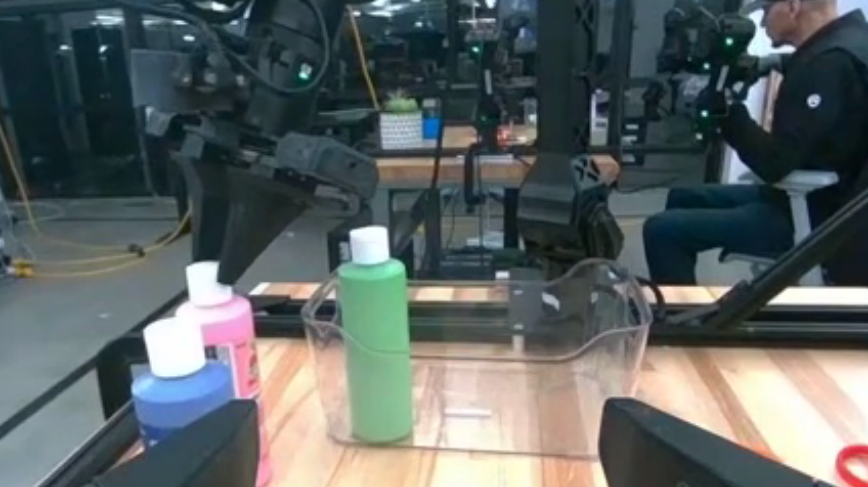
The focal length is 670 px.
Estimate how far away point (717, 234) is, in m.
2.058
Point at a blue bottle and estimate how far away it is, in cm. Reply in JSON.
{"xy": [183, 387], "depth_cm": 32.2}
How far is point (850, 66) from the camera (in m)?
1.639
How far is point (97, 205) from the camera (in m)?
5.078
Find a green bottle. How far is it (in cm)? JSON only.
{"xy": [373, 283], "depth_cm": 46.3}
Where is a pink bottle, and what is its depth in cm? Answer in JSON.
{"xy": [224, 314], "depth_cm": 42.2}
